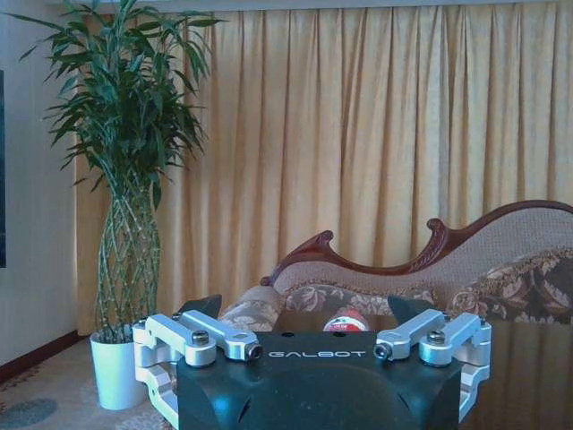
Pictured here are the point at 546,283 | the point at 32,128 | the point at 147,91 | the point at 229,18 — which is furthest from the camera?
the point at 229,18

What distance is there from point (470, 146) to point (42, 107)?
2770mm

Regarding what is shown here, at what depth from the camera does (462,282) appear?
1681 millimetres

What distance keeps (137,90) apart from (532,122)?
2390mm

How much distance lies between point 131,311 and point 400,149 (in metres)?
1.912

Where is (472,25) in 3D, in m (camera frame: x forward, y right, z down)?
(2.283, 1.202, -1.268)

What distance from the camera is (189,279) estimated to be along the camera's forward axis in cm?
247.9

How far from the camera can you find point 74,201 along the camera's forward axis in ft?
8.329

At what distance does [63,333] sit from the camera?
2462mm

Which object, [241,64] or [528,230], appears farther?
[241,64]

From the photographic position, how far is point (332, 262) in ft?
6.059

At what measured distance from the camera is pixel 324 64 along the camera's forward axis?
7.764 ft

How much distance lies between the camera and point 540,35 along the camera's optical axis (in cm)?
226.2

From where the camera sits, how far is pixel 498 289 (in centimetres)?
153.0

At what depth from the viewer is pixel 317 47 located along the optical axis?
2.377 meters

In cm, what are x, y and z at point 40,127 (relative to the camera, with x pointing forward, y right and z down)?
(221.9, -156.9, -58.4)

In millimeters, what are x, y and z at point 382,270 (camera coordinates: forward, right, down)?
(1845, 495, 264)

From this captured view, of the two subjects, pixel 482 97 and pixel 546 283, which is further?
pixel 482 97

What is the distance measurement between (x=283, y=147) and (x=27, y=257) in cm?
175.0

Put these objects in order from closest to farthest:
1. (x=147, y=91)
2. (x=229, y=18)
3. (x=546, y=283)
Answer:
(x=546, y=283) → (x=147, y=91) → (x=229, y=18)

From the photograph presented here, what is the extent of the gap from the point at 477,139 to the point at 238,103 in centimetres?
160.9

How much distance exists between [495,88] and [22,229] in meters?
3.106

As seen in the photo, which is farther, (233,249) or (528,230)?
(233,249)
